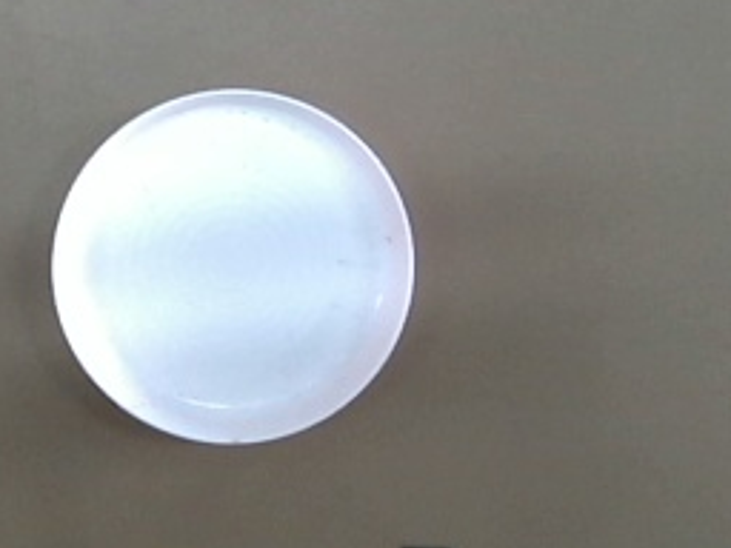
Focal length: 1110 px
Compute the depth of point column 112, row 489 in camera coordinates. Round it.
The range from the camera to point column 112, row 489 is 60 cm.
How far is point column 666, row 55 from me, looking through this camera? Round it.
From where the picture was taken, point column 666, row 55 is about 60 cm away.
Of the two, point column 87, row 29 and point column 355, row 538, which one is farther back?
Of point column 87, row 29 and point column 355, row 538, the more distant from the viewpoint is point column 355, row 538.
